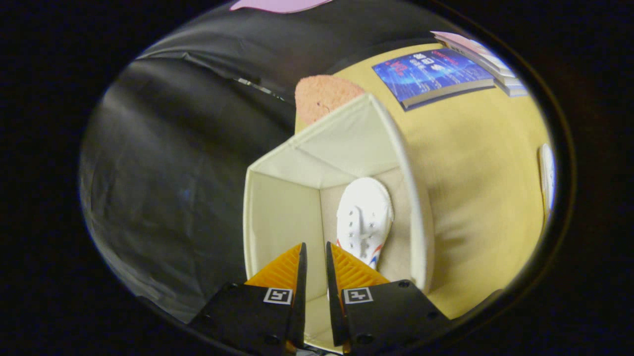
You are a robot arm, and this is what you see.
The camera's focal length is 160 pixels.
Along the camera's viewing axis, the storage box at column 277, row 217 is 22 centimetres out.
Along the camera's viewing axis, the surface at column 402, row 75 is 22 centimetres out.
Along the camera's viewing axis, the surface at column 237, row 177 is 44 centimetres out.
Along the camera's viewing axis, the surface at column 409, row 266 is 18 centimetres out.
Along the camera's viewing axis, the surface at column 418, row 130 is 23 centimetres out.
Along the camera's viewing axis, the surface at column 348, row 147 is 17 centimetres out.
